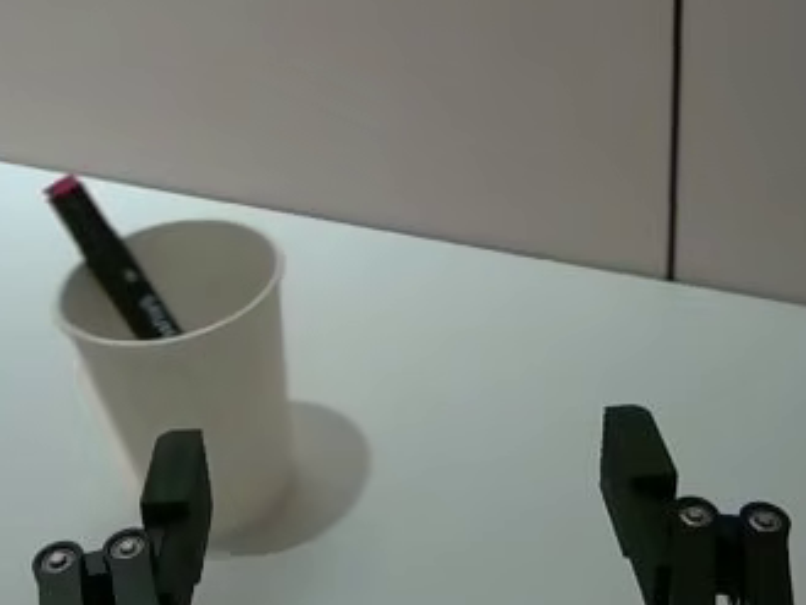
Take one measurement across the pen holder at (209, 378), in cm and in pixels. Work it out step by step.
Actual size ≈ 12.7 cm
Edges: (140, 231), (277, 500)
Apparent size = √((277 - 140)² + (500 - 231)²) = 302 px
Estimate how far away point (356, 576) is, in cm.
39.2
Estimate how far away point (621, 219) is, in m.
0.524
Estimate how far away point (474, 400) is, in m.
0.469
